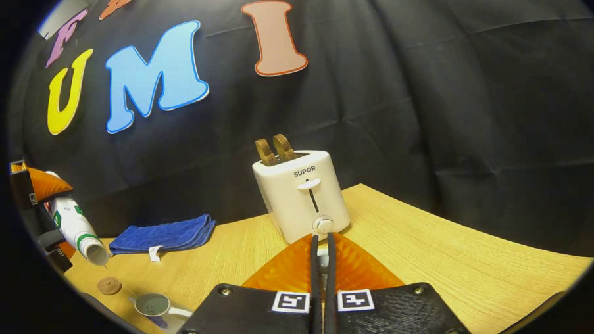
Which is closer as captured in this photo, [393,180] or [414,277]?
[414,277]

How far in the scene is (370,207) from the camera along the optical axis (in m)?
0.40

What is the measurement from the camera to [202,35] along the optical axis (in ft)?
1.44

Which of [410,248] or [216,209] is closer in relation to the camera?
[410,248]

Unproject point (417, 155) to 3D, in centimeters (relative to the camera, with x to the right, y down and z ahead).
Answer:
(30.2, -2.7, 46.5)

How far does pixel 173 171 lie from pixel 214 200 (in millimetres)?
142

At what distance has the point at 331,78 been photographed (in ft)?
1.81

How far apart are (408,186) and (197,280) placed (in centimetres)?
54.2

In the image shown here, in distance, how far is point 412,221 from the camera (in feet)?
0.95

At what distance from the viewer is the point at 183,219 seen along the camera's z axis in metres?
0.52

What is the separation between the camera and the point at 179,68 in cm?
43.7

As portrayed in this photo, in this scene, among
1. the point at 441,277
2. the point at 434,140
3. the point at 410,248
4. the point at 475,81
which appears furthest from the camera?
the point at 434,140

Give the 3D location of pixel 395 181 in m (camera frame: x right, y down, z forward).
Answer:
(0.270, 0.050, 0.532)

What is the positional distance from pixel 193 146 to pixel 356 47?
0.55 m

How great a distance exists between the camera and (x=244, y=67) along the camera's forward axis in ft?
1.61

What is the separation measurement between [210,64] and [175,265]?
54.7cm

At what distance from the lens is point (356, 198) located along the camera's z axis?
470 mm

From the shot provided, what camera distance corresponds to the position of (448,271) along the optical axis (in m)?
0.16

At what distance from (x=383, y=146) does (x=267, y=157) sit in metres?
0.33

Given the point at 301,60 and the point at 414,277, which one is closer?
the point at 414,277

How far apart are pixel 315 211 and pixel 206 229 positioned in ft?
1.06

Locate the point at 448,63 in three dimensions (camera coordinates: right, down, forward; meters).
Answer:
(0.329, -0.250, 0.316)

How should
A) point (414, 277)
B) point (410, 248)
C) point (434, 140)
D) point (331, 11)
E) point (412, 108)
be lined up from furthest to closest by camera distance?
point (331, 11) > point (412, 108) > point (434, 140) > point (410, 248) > point (414, 277)
